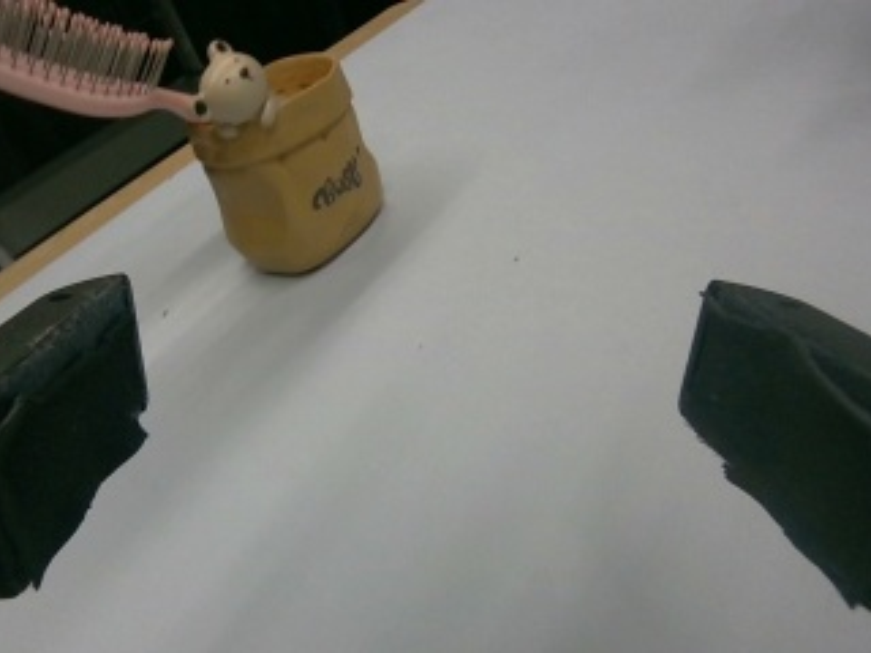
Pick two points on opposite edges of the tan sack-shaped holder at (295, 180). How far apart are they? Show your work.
Actual size ~ 7.1 cm
Opposite edges: (216, 194), (359, 140)
Size in pixels = sqrt((359 - 216)**2 + (194 - 140)**2) = 153 px
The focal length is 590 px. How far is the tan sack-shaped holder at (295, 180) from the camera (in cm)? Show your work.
Distance = focal length * actual size / size in pixels = 590 * 7.1 / 153 = 27.4 cm
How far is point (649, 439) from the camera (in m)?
0.173
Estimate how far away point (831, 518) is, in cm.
6.8
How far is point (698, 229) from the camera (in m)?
0.232
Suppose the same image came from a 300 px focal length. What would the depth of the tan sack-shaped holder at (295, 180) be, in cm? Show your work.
Distance = focal length * actual size / size in pixels = 300 * 7.1 / 153 = 13.9 cm
